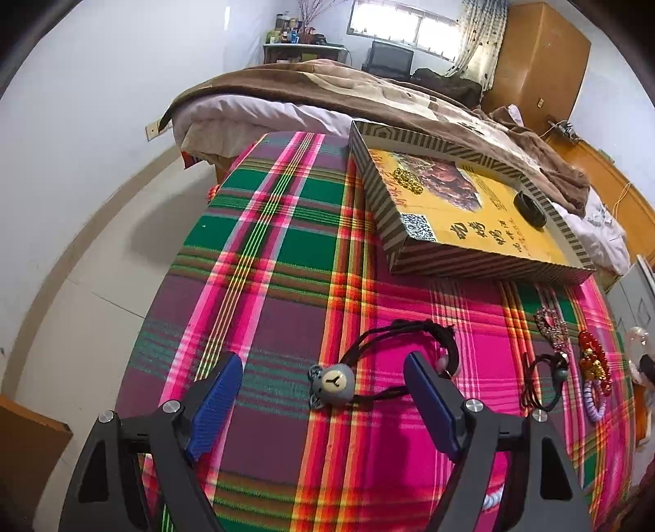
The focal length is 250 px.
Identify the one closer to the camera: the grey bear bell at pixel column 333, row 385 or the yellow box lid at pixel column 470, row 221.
The grey bear bell.
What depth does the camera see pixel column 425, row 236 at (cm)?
Roughly 19.8 centimeters.
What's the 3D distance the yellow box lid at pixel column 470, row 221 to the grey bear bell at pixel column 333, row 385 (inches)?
Roughly 8.6 inches.
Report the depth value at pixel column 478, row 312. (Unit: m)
Roughly 0.162 meters.
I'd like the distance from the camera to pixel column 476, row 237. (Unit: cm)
Roughly 20.9 centimeters.
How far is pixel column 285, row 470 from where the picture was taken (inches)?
Roughly 3.6 inches.
